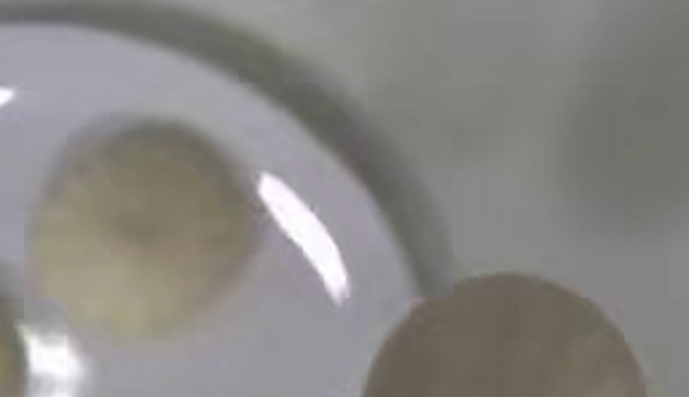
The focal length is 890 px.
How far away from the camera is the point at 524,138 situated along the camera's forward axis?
16.28 inches

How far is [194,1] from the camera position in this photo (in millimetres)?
401

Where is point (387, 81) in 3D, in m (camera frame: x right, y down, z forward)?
(0.021, -0.053, 0.408)

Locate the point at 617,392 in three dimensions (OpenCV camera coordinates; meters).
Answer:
(0.071, 0.050, 0.221)

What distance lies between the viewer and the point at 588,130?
16.44 inches

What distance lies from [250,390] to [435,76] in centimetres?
16.3

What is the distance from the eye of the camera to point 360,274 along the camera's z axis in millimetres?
390

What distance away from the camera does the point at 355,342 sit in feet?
1.287

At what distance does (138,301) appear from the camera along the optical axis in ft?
1.265

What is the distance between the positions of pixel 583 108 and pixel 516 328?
21.8 cm

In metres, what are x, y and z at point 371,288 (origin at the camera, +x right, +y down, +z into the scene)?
(0.013, 0.040, 0.391)

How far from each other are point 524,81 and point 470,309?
8.30 inches

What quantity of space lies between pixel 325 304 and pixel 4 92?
0.508 ft

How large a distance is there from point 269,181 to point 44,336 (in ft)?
0.368

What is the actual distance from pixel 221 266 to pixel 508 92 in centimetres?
15.3

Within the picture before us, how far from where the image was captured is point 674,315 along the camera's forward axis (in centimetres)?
41.7

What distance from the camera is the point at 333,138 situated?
40.4cm

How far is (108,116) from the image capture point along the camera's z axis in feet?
1.252
